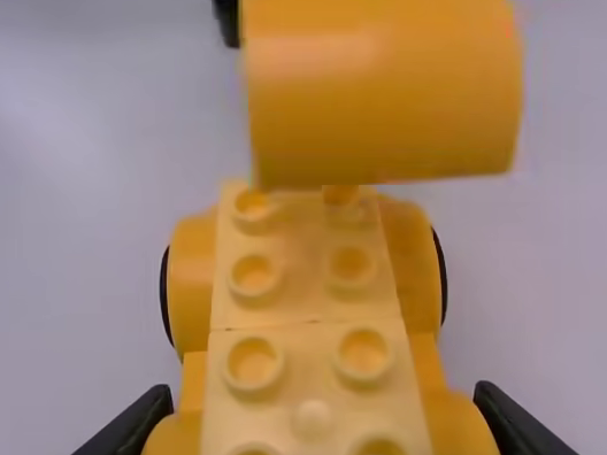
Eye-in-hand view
Is it point (x=529, y=384) or point (x=1, y=103) that's farther from the camera?
point (x=1, y=103)

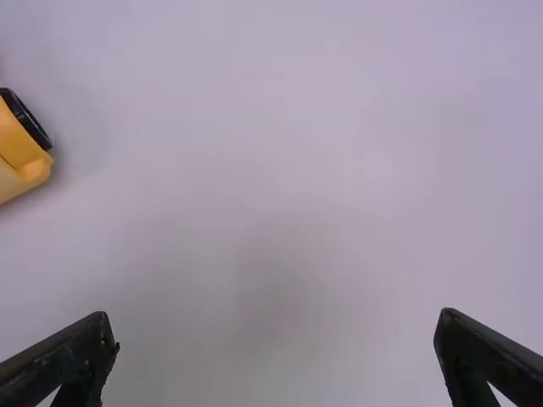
Is it point (x=18, y=38) or point (x=443, y=25) that's farther from the camera?
point (x=443, y=25)

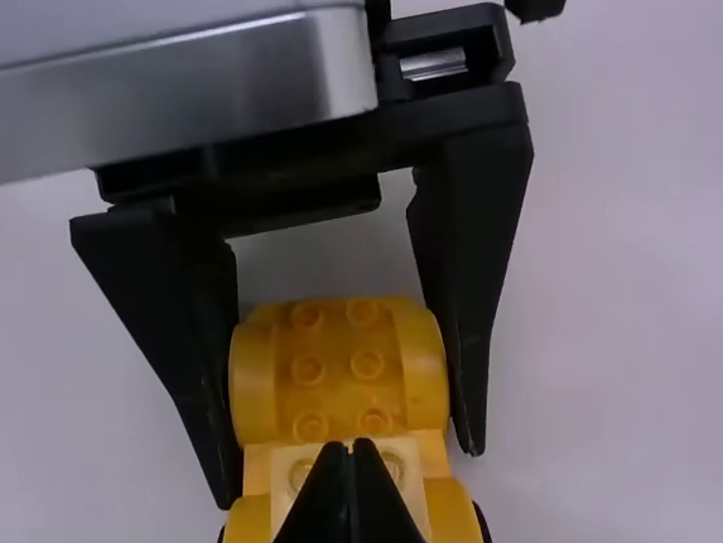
Is it point (x=504, y=206) or point (x=106, y=453) that's farther from the camera?
point (x=106, y=453)

